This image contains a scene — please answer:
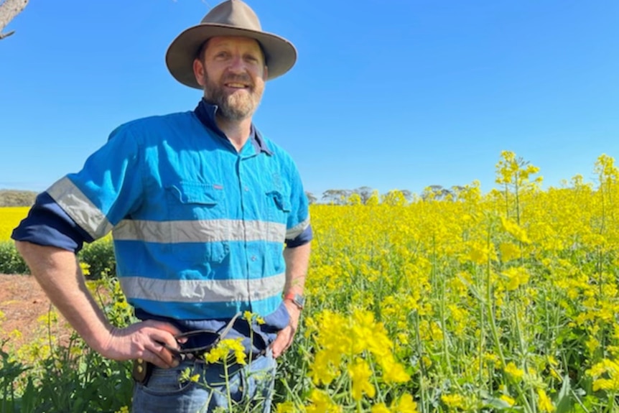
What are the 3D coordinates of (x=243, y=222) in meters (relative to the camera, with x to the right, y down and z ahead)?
(-0.23, 0.06, 1.50)

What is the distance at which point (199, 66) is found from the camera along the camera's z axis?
5.84 feet

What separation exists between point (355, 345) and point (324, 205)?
44.7 feet

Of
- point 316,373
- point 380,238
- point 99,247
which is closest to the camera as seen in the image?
point 316,373

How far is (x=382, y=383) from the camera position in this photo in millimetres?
1577

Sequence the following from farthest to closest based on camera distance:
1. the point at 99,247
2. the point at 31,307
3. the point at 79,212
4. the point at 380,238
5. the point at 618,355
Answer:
the point at 99,247
the point at 31,307
the point at 380,238
the point at 618,355
the point at 79,212

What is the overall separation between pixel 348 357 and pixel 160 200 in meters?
0.94

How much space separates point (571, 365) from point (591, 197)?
4.95m

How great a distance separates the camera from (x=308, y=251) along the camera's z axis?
209cm

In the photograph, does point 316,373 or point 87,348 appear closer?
point 316,373

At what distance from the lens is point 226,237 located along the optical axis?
1446 mm

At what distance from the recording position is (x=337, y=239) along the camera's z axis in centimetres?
528

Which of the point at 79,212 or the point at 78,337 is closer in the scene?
the point at 79,212

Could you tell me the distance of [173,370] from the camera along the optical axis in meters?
1.38

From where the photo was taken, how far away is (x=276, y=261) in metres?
1.67

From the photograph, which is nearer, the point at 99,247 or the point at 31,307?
the point at 31,307

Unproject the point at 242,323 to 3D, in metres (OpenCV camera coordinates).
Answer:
(-0.23, 0.41, 1.50)

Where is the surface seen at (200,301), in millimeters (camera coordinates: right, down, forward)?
(-351, 306, 1386)

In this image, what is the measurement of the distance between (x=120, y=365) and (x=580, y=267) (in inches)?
125

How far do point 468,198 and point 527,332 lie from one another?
46.1 inches

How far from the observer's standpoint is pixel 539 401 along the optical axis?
1127 mm

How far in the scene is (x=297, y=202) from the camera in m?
1.92

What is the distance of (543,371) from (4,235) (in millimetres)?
15328
